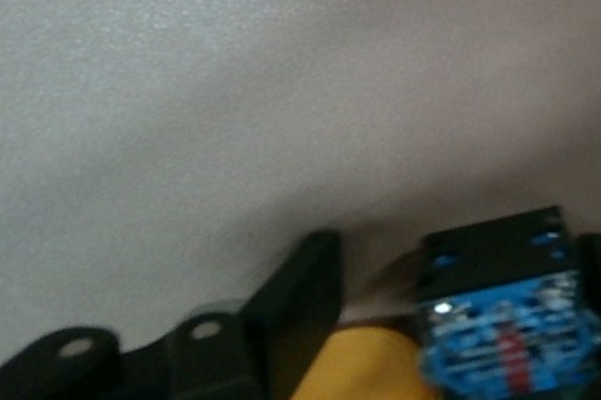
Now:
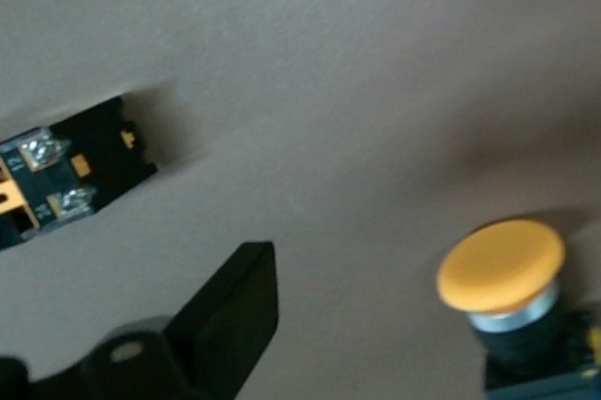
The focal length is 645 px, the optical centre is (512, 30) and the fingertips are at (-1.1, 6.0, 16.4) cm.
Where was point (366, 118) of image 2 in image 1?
[136, 181]
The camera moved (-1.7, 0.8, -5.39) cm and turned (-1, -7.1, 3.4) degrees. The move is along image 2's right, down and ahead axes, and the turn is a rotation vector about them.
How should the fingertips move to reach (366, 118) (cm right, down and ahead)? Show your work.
In image 1: (136, 181)
Lens distortion: small
Corrected for the turn = (136, 181) rotated by (1, 7.1, -3.4) degrees = (246, 179)
Shift in x = 246 - 366 = -120 px
Pixels from centre = 246 - 512 = -266 px
Depth = (focal length × move right - pixels from centre × move ahead) / shift = (645 × (-1.7) - (-266) × (-5.39)) / (-120) = (-1096.5 - 1433.74) / (-120) = -2530.24 / (-120) = 21.1 cm
Right of the camera = (x - centre x) × depth / focal length = (366 - 512) × 21.1 / 645 = -4.8 cm
Down from the camera = (y - centre y) × depth / focal length = (118 - 30) × 21.1 / 645 = 2.9 cm
Offset = (right, down, depth) - fingertips = (-4.8, 2.9, 21.1) - (-1.1, 6.0, 16.4) = (-3.7, -3.1, 4.7) cm
Between the fingers? no
